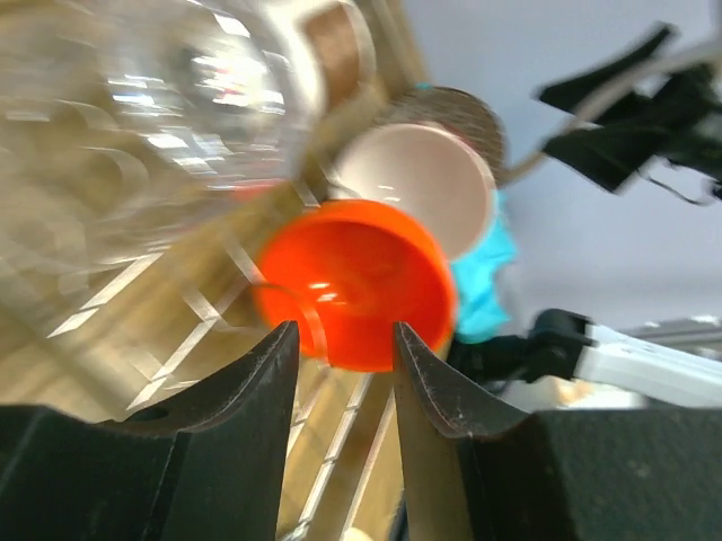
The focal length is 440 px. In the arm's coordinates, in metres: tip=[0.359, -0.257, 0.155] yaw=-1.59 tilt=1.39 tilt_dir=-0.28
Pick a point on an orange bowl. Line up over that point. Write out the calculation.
Orange bowl: pixel (357, 264)
Where the gripper would land: (132, 369)
Error right in the picture ≈ 0.071 m
Error up in the picture ≈ 0.060 m
Picture right, in the arm's axes = (cos(yaw), sin(yaw)) = (cos(-1.59), sin(-1.59)) = (-0.019, -1.000)
Picture up, in the arm's axes = (-sin(yaw), cos(yaw)) = (1.000, -0.019)
Move = error right · picture right + error up · picture up = 0.071 · (-0.019, -1.000) + 0.060 · (1.000, -0.019) = (0.059, -0.072) m
Target = tip + move = (0.359, -0.257) + (0.059, -0.072) = (0.418, -0.329) m
Distance to move = √(0.059² + (-0.072)²) = 0.093 m
Already lined up (within 0.02 m)? 0.093 ≥ 0.02, so no
